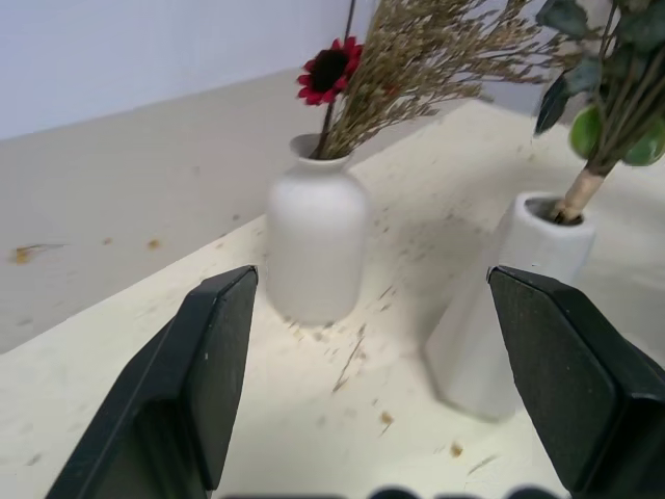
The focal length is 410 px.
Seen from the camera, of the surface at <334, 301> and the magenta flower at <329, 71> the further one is the surface at <334, 301>.
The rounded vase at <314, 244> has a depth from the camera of 27.4 cm.
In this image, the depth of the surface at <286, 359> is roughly 28.9 cm.
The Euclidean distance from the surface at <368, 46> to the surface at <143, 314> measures 24.5 cm.
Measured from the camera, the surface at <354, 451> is 24.1 cm away.
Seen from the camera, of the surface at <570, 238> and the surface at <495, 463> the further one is the surface at <495, 463>.
